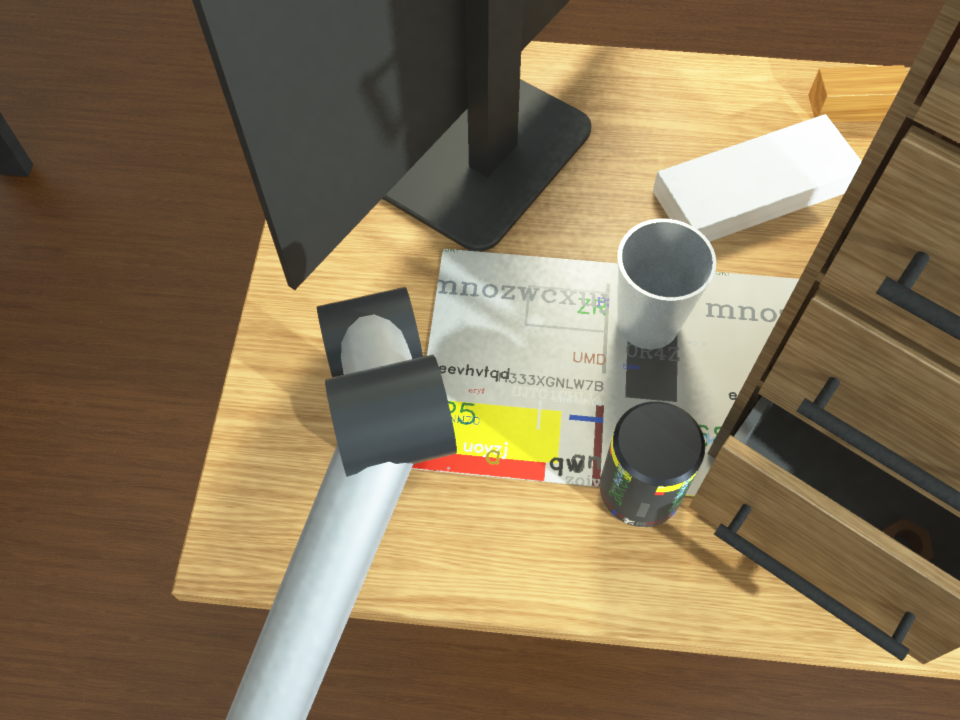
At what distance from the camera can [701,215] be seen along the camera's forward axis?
0.973 metres

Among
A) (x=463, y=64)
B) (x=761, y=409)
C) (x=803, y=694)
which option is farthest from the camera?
(x=803, y=694)

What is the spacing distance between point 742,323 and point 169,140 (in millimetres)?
1714

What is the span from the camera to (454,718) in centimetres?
166.4

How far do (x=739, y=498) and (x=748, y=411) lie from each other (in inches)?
5.59

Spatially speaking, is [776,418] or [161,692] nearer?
[776,418]

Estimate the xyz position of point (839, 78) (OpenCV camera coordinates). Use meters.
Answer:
(0.390, -0.305, 1.048)

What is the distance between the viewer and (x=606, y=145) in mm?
1059

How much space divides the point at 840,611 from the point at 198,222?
175.7 centimetres

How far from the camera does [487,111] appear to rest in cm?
93.8

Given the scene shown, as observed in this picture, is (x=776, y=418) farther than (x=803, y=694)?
No

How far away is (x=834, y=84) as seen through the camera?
104.4 cm

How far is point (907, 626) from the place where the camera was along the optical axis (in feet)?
2.394

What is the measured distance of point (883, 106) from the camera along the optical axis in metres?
1.054

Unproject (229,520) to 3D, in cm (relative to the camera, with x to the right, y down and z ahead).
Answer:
(-22.3, 14.3, 86.1)

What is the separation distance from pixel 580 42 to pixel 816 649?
75.08 inches

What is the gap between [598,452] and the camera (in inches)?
34.93
